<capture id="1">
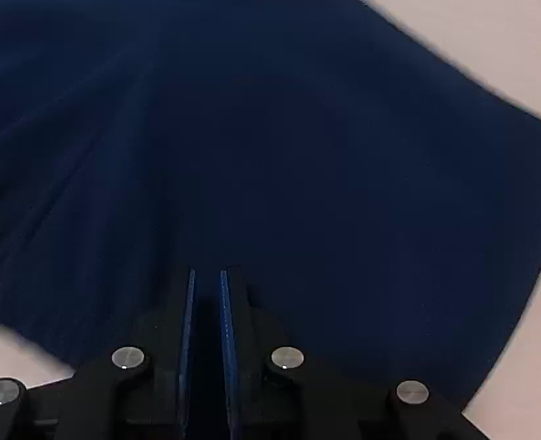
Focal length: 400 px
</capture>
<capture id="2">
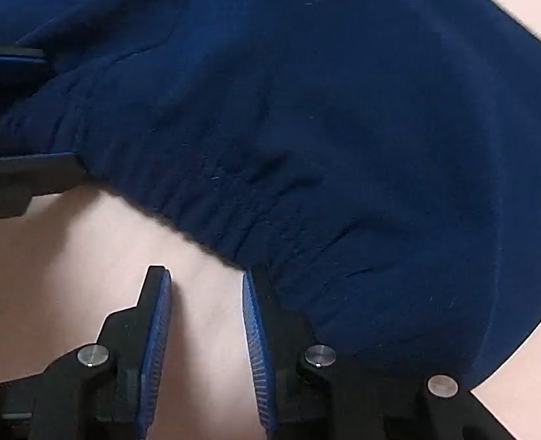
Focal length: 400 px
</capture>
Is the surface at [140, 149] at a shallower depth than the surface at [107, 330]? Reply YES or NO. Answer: NO
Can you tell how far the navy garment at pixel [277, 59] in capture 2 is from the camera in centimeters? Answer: Approximately 13.2 cm.
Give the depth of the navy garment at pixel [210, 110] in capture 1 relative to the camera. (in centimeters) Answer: Depth: 16.4 cm.
